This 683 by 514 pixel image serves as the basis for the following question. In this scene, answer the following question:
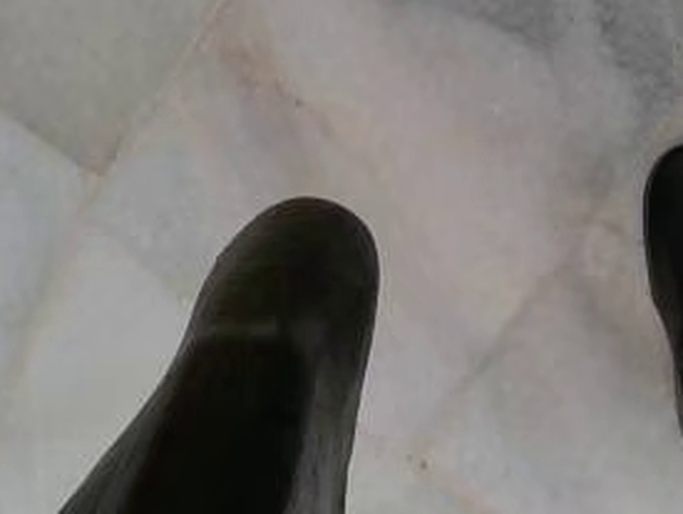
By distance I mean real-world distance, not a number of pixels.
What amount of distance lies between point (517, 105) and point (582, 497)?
0.827 feet

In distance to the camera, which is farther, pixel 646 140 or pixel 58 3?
pixel 58 3

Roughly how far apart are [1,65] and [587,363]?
1.413 feet

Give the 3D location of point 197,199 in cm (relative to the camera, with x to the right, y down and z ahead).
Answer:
(-9.2, -3.8, 67.5)

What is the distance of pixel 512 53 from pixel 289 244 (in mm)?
541

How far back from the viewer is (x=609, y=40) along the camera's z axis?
59.2 centimetres

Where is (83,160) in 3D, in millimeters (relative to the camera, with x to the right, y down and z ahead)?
(-169, -65, 692)

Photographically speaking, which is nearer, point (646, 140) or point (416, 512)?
point (646, 140)

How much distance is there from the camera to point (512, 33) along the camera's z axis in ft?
1.991

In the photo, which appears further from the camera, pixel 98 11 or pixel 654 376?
pixel 98 11

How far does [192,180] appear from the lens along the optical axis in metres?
0.674

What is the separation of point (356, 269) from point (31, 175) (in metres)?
0.643

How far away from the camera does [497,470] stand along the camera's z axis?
2.114ft

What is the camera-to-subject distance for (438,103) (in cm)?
62.5

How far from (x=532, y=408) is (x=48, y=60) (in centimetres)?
38.8

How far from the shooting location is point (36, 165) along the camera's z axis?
2.302ft

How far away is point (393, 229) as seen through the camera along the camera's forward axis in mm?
642

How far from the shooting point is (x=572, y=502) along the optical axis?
2.079 feet

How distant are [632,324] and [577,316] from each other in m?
0.034

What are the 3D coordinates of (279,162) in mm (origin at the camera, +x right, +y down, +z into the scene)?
(-39, -61, 656)

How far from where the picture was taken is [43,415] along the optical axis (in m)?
0.727
